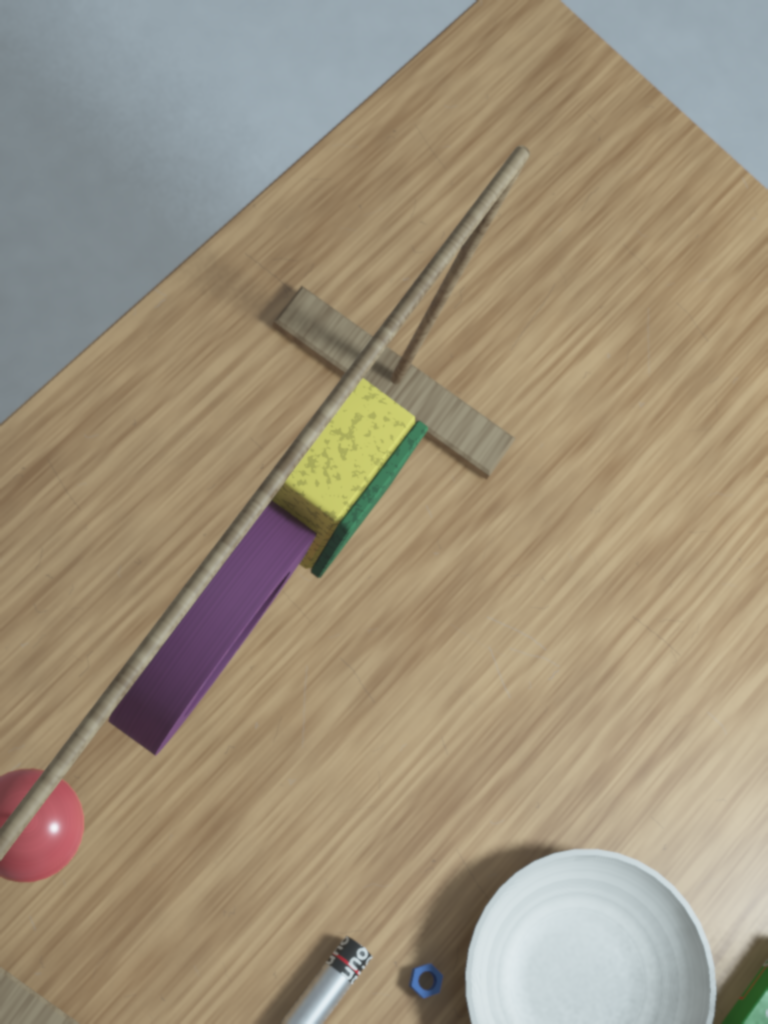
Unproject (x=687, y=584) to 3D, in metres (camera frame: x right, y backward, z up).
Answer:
(0.186, -0.950, -0.044)

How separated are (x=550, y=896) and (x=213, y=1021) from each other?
7.79 inches

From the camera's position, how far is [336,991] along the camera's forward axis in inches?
32.64

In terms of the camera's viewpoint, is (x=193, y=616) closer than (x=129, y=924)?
Yes

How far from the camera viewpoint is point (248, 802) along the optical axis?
864 mm

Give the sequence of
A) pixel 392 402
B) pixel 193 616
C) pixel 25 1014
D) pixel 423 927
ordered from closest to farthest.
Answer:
1. pixel 193 616
2. pixel 392 402
3. pixel 25 1014
4. pixel 423 927

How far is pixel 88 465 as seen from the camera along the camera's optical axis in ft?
2.95

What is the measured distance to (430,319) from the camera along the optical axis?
0.84m

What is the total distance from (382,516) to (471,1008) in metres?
0.28

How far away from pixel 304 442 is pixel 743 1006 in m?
0.46

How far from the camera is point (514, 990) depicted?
0.86 m

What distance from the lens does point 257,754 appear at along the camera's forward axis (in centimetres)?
87.2

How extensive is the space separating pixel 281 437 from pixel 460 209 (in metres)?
0.20

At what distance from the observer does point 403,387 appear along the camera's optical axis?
936mm

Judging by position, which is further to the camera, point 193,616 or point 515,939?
point 515,939

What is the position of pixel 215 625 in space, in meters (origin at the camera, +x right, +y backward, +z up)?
(-0.065, -0.601, -0.044)

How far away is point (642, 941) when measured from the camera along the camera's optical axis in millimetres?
879
